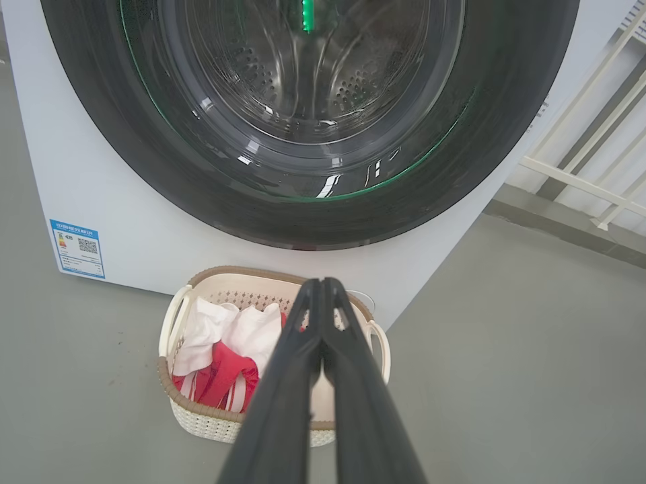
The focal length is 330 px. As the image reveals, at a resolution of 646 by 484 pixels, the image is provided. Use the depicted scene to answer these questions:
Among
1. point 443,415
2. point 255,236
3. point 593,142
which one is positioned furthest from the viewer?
point 593,142

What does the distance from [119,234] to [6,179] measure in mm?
403

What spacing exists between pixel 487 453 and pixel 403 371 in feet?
0.784

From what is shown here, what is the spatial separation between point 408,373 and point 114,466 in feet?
1.911

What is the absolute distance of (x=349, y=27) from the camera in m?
0.409

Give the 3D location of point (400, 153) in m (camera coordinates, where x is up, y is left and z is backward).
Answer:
(0.120, -0.106, -0.446)

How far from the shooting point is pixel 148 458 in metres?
0.433

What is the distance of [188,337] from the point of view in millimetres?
456

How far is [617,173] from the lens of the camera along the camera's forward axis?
1446 mm

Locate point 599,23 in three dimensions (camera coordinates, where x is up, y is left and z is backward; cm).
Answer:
(25.0, -31.6, -36.1)

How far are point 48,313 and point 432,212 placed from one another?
0.629 m

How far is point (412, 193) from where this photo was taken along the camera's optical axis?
0.455 metres

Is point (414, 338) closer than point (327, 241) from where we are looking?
No

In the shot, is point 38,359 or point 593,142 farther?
point 593,142

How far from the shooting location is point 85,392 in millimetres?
461

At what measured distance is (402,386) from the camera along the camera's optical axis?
0.700 m

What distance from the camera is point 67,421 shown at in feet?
1.395
